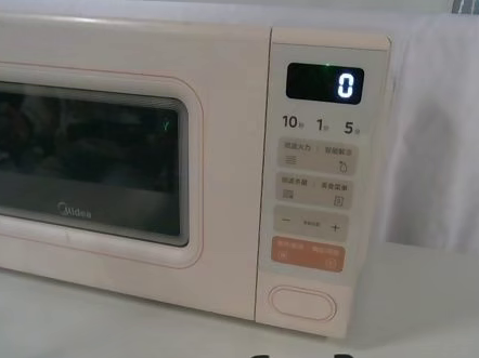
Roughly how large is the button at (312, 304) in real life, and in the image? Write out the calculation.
Actual size ≈ 5.7 cm
Edges: (268, 297), (336, 309)
Apparent size = √((336 - 268)² + (309 - 297)²) = 69 px
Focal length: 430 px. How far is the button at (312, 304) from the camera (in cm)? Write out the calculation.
Depth = focal length · actual size / apparent size = 430 · 5.7 / 69 = 35.5 cm
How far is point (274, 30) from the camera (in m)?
0.291
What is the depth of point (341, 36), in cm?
28.2
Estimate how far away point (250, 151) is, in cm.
32.3
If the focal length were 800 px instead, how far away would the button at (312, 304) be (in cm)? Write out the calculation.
Depth = focal length · actual size / apparent size = 800 · 5.7 / 69 = 66.1 cm
